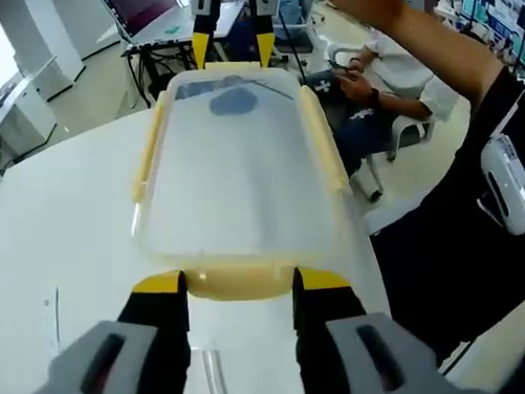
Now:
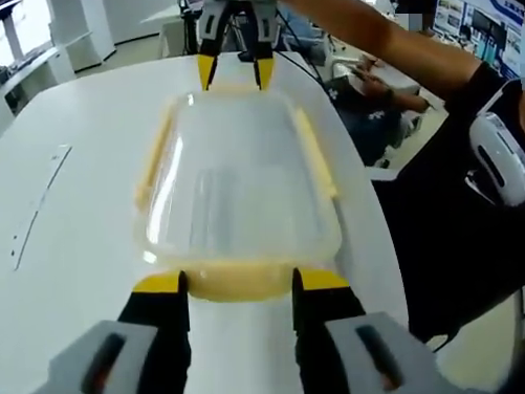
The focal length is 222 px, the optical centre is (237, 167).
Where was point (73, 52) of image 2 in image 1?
[42, 82]
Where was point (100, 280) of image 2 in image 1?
out of view
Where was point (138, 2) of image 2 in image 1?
[98, 11]
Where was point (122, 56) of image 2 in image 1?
[91, 72]
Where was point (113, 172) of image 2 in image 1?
hidden
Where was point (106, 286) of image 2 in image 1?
out of view
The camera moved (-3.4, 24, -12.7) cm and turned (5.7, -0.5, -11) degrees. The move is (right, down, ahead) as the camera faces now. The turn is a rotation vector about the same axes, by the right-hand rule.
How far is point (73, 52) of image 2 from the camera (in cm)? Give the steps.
Match in image 1: (42, 82)
Lens distortion: too large to triangulate
Estimated depth ≈ 285.3 cm
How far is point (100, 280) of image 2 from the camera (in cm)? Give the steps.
Match in image 1: out of view, so can't triangulate
Estimated depth ≈ 21.1 cm
